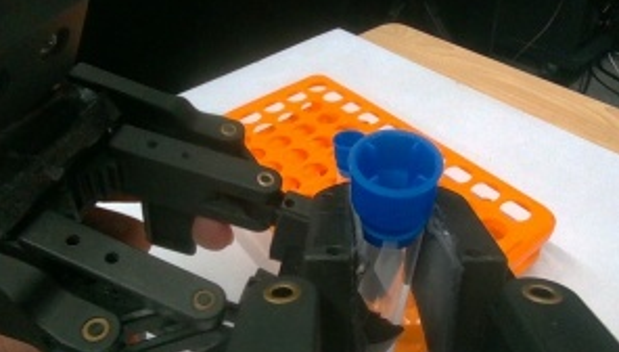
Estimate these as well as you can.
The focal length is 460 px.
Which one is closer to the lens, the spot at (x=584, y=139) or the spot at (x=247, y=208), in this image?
spot at (x=247, y=208)

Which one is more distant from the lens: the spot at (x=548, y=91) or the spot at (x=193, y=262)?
spot at (x=548, y=91)

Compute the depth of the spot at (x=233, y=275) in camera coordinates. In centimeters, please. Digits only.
31.1

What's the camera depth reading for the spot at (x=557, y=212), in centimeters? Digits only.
31.6

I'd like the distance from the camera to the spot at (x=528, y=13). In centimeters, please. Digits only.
137.8

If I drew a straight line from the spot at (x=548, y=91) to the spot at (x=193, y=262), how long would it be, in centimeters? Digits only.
39.6

